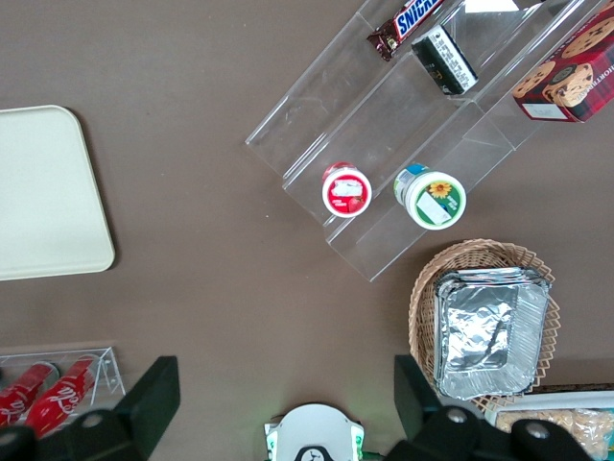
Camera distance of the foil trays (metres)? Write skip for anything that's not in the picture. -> 0.591 metres
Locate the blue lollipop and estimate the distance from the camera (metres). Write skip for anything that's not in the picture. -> skip
